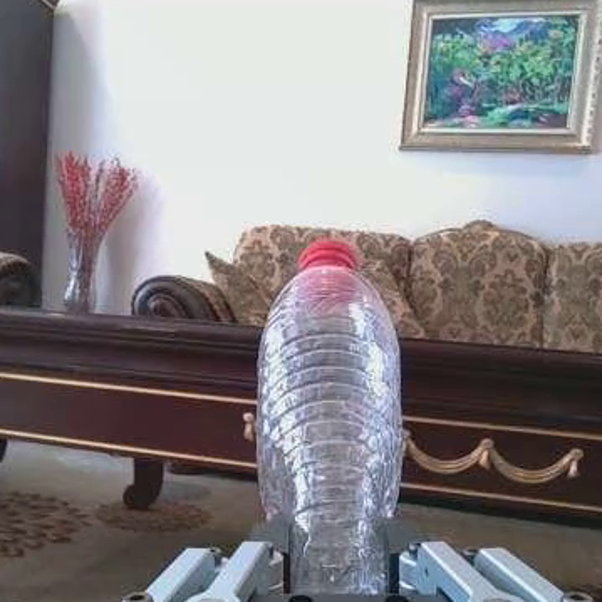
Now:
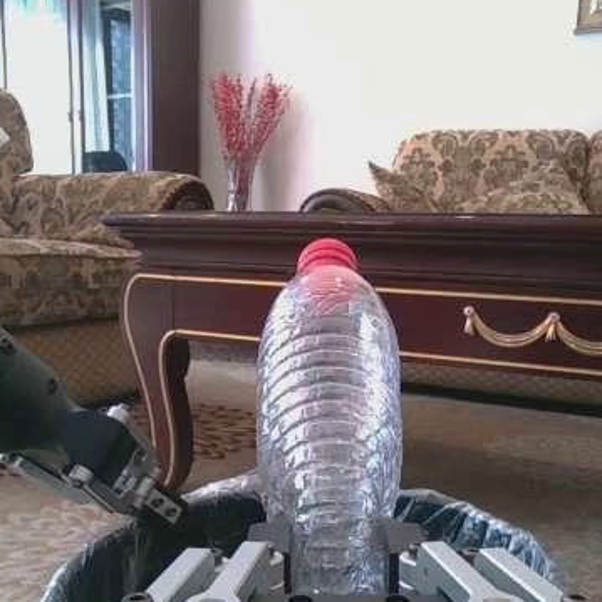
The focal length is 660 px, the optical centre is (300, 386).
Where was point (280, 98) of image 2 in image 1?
[128, 181]
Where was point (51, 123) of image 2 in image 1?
out of view
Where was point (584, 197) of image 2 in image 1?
[407, 295]
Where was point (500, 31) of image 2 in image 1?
[335, 140]
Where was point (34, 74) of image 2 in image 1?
out of view
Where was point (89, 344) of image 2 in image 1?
out of view
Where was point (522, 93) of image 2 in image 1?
[354, 197]
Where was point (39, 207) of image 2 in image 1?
out of view
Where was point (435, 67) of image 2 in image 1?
[276, 167]
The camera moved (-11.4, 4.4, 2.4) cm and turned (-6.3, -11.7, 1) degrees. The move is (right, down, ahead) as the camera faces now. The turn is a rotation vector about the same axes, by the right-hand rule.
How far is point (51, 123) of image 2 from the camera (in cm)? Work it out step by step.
Match in image 1: out of view, so can't triangulate
Depth ≈ 342.3 cm
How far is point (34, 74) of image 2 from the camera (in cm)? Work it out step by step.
Match in image 1: out of view, so can't triangulate
Depth ≈ 341.8 cm
